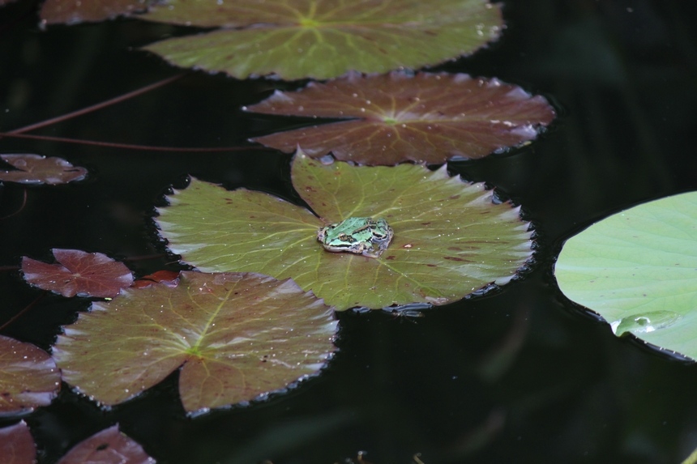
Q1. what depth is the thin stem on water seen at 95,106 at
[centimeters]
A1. 71.8

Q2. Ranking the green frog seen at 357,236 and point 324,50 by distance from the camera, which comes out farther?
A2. point 324,50

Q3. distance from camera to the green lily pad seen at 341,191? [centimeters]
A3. 61.3

